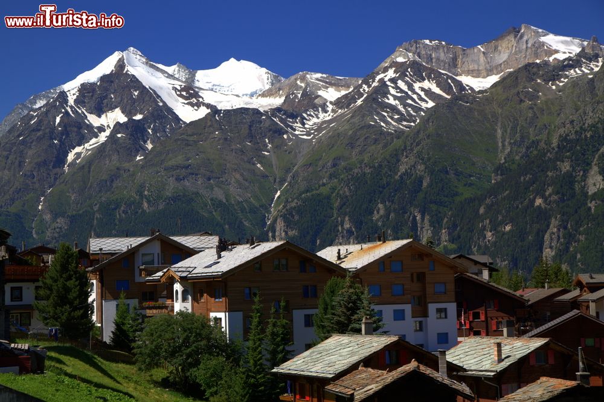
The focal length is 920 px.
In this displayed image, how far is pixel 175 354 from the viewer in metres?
69.6

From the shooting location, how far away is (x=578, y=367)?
5900cm

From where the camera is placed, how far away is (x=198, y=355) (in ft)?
230

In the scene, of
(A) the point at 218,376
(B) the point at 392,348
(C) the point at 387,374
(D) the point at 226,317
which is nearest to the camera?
(C) the point at 387,374

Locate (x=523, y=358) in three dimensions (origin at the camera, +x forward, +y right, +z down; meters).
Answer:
(56.00, 13.46, 9.56)

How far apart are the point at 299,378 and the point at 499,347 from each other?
500 inches

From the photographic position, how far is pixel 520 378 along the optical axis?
56.4 meters

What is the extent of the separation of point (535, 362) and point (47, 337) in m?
39.0

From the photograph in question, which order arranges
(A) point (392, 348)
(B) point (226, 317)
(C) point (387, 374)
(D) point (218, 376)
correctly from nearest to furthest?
1. (C) point (387, 374)
2. (A) point (392, 348)
3. (D) point (218, 376)
4. (B) point (226, 317)

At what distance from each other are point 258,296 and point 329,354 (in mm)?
22913

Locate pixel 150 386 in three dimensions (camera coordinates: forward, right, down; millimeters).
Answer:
(66812, -10974, 13427)

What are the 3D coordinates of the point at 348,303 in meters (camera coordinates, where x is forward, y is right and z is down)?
(73.31, 3.68, 8.20)

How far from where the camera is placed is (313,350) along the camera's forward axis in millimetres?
56469

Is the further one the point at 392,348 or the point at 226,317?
the point at 226,317

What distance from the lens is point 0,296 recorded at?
61562mm

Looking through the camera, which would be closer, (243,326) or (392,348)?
(392,348)

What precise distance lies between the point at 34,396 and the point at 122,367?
31333mm

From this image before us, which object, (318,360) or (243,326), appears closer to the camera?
(318,360)

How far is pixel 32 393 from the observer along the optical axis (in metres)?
43.2

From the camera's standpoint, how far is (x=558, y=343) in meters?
58.2

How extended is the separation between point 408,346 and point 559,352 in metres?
11.4

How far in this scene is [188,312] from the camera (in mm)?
75438

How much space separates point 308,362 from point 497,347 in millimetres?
11819
